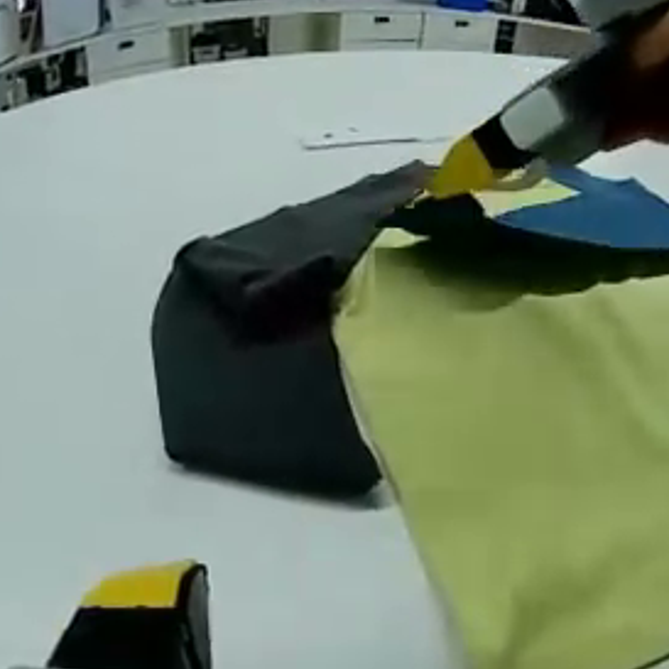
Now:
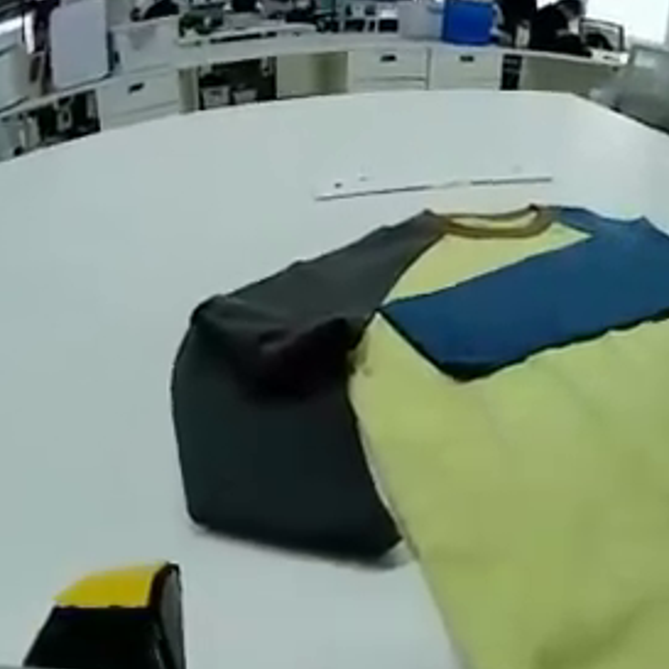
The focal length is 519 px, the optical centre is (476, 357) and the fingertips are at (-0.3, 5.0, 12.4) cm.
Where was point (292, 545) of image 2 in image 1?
[271, 483]
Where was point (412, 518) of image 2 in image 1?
[395, 459]
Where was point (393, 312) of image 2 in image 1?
[380, 255]
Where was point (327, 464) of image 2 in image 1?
[308, 404]
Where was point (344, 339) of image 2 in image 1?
[329, 277]
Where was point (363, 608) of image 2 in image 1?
[343, 550]
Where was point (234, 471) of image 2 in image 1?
[213, 410]
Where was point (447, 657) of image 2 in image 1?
[428, 601]
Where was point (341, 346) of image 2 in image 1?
[327, 285]
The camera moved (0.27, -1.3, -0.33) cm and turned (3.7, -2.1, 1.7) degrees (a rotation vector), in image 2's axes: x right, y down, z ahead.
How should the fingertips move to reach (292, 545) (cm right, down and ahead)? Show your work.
Match in image 1: (271, 483)
Lens distortion: too large to triangulate
Depth by eye: about 21.3 cm
Right of the camera: about -8.3 cm
Down from the camera: about 8.5 cm
From the fingertips = (right, down, depth) - fingertips = (-8.3, 8.5, 21.3) - (-0.3, 5.0, 12.4) = (-8.0, 3.5, 8.9) cm
Between the fingers? no
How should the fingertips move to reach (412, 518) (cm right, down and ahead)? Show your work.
Match in image 1: (395, 459)
Lens distortion: too large to triangulate
Depth by eye: about 23.1 cm
Right of the camera: about -3.0 cm
Down from the camera: about 7.4 cm
From the fingertips = (right, down, depth) - fingertips = (-3.0, 7.4, 23.1) - (-0.3, 5.0, 12.4) = (-2.7, 2.4, 10.7) cm
Between the fingers? no
